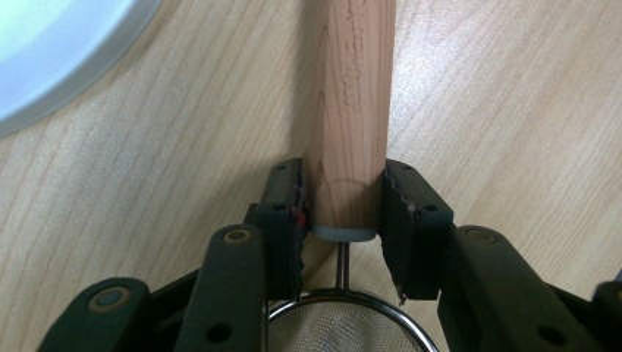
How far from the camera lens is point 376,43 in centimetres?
7.8

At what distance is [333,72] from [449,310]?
0.061m

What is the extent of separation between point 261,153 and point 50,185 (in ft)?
0.225

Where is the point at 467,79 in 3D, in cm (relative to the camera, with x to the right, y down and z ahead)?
(5.6, -3.5, 11.4)

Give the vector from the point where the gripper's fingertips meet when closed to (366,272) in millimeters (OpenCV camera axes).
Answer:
(11, 29, 7)

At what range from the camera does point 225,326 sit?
0.049 meters

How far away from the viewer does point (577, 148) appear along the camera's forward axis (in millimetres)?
124

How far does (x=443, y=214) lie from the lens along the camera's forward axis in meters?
0.069

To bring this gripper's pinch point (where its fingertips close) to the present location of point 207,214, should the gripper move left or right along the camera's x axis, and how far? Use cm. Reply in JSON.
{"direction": "left", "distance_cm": 4.5}

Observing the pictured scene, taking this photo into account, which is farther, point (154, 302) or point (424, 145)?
point (424, 145)

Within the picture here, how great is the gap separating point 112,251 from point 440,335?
13.0 centimetres

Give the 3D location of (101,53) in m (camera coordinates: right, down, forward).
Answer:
(-0.060, -0.035, 0.090)

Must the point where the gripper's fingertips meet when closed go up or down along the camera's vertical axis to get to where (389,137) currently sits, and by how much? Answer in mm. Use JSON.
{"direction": "up", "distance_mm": 21}

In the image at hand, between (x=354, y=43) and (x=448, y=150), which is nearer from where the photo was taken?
(x=354, y=43)

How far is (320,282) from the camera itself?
0.394 ft

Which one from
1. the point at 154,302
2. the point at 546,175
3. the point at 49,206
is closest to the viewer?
the point at 154,302

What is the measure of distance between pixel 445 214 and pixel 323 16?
5.6cm

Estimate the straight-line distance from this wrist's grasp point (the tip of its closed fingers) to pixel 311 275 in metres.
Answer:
0.031

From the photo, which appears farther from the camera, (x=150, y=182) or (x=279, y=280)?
(x=150, y=182)

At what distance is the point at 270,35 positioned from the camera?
103 millimetres

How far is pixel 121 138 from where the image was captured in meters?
0.102

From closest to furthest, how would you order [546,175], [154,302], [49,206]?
[154,302] → [49,206] → [546,175]

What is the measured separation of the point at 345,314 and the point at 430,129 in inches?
2.75

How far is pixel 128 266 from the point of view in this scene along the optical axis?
0.360 ft

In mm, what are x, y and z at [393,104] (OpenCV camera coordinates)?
(29, -25, 112)

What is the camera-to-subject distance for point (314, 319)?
0.090 metres
